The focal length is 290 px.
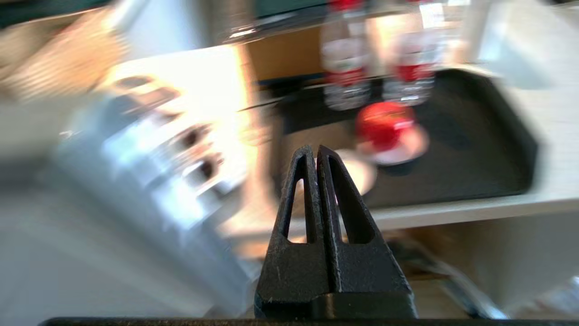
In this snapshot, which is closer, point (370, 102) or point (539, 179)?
point (539, 179)

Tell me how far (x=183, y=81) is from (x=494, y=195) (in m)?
0.553

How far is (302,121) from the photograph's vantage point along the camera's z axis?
0.611m

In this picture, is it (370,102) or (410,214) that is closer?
(410,214)

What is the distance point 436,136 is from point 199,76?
447 millimetres

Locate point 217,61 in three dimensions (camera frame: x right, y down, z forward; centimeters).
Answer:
(-13.6, -19.1, 54.6)

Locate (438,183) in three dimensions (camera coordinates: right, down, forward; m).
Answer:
(0.233, 0.031, 0.457)

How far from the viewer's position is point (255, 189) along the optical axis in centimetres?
52.9

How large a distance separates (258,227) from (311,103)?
0.300 metres

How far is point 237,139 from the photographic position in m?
0.625

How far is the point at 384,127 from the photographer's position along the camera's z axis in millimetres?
464

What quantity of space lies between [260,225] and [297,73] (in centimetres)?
39.2

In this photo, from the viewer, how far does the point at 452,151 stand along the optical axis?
1.604ft

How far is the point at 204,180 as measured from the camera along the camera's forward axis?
492 millimetres

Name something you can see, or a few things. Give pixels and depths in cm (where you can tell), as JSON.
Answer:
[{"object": "black tray", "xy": [488, 150]}, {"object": "deeper red fruit", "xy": [384, 124], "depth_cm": 46.3}]

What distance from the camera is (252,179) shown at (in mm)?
546

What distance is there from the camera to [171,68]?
534 mm
